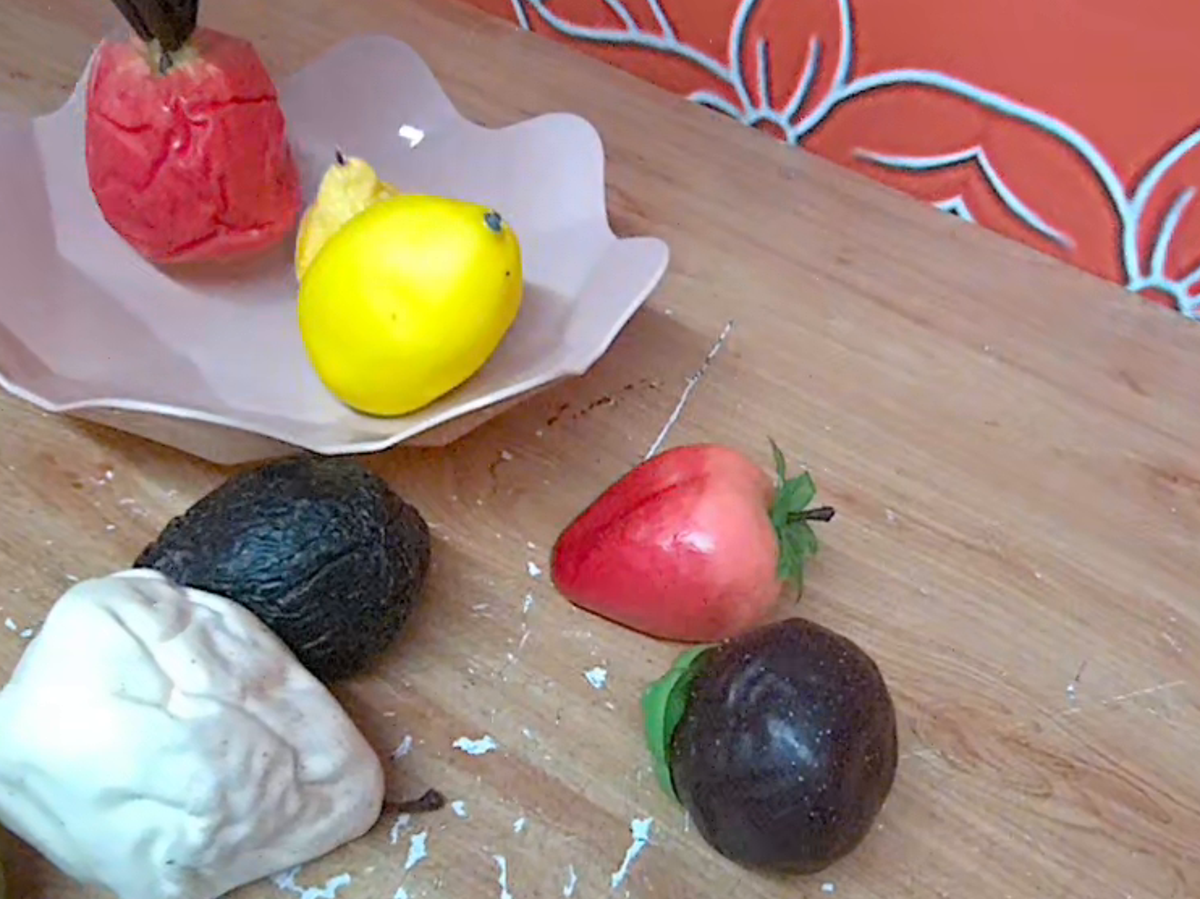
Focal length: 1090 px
Q1. In this photo, which way should my eyes move to go from the lemon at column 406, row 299 to the strawberry at column 688, row 550, left or right?
A1. right

Q2. If the picture were reflected across its vertical centre line, is the lemon then to the right or left of the strawberry at column 688, row 550?
A2. right

Q3. With the camera held level facing north, which way from centre lies the small yellow fruit at column 353, row 186, east or west?
A3. west

